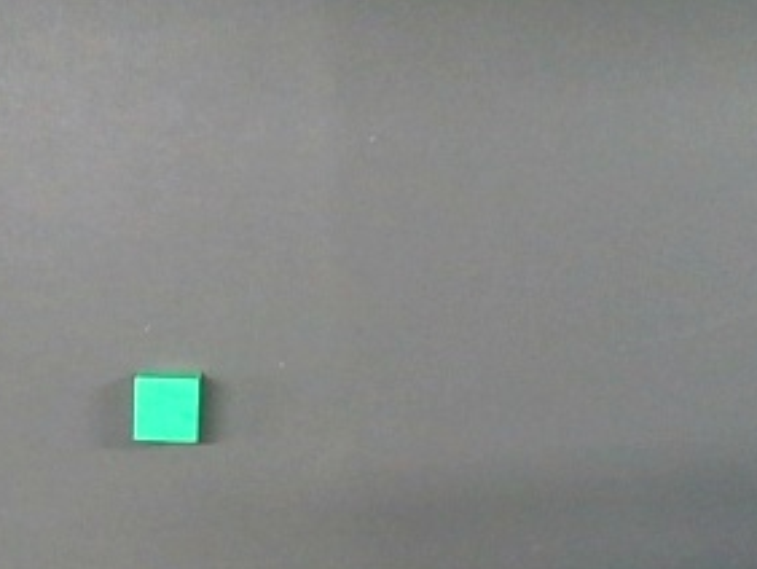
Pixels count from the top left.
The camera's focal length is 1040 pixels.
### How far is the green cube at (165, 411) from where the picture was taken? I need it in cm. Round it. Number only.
58

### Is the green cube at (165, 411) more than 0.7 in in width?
yes

